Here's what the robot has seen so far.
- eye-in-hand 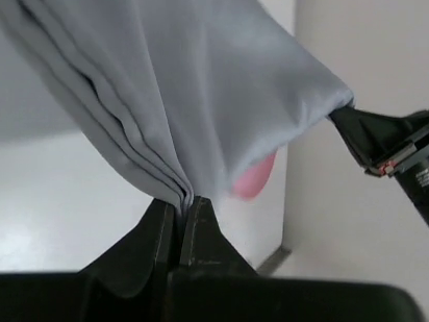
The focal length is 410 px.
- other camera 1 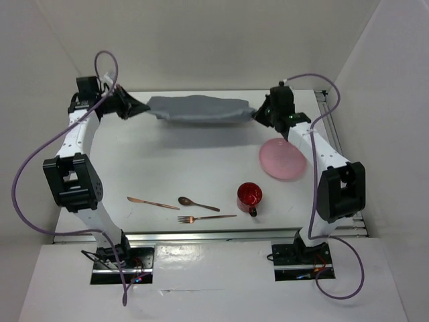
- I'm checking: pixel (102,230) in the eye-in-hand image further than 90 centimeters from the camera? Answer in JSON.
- {"result": false}
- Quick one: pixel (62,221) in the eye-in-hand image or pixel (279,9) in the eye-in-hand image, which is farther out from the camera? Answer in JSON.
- {"result": "pixel (279,9) in the eye-in-hand image"}
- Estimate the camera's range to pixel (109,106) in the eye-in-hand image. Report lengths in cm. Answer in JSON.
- {"result_cm": 14.6}
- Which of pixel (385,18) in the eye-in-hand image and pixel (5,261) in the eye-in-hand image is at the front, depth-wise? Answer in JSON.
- {"result": "pixel (5,261) in the eye-in-hand image"}
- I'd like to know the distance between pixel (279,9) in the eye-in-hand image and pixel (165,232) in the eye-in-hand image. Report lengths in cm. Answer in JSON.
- {"result_cm": 79.6}
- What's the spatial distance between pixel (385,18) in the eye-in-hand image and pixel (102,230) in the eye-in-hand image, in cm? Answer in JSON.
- {"result_cm": 71.5}
